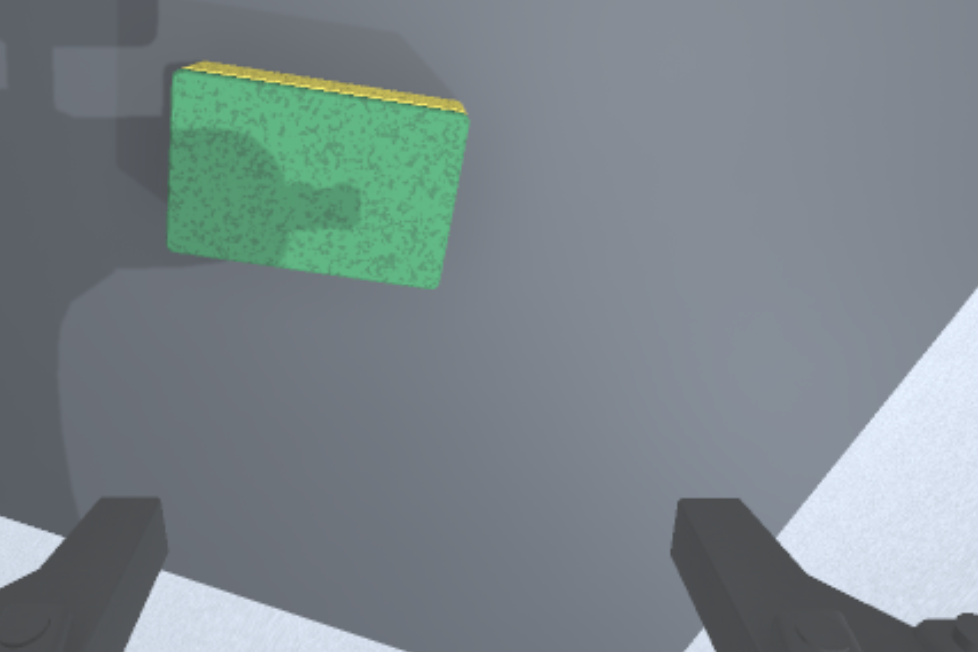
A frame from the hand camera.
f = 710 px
Q1. how far to strafe and how far to raise or lower to aim at the point at <79, 26>
Answer in inches. Round it. Don't use digits.
A1. Five inches to the left / two inches up

Q2. Should you shift left or right to be lined up with the sponge?
A2. Left

Q3. On which side, left or right, of the fingers is the point at <368, 391>?
A3. Left

Q4. What distance along the pointing axis separates the jaws from the sponge (inches)? Round it. Don't use digits.
A4. Seven inches

